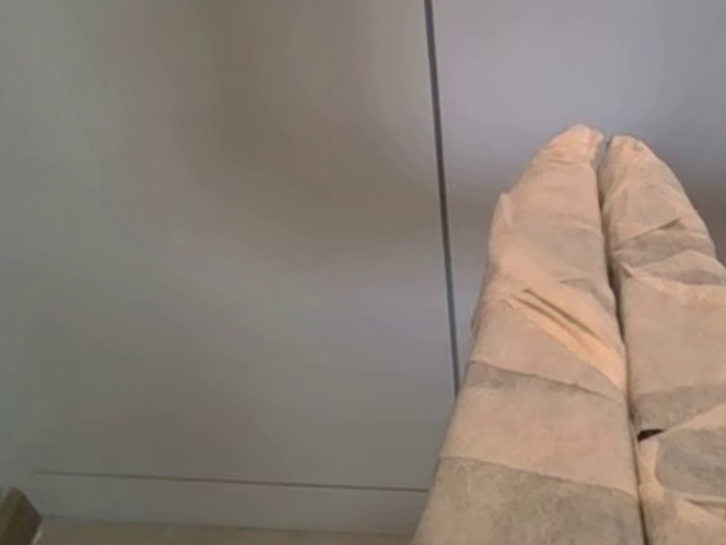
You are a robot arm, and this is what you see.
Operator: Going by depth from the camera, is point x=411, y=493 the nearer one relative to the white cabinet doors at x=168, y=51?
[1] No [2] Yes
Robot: 1
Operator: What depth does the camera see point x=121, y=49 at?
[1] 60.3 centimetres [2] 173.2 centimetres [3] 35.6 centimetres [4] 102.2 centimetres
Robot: 1
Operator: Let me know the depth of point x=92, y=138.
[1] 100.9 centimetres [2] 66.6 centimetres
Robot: 2
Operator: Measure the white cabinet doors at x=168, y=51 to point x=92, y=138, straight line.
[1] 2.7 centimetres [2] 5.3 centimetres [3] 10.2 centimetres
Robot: 3
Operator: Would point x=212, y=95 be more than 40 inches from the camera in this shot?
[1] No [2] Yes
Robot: 1
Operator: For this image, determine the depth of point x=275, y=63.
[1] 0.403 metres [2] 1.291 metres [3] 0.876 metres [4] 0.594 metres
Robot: 4
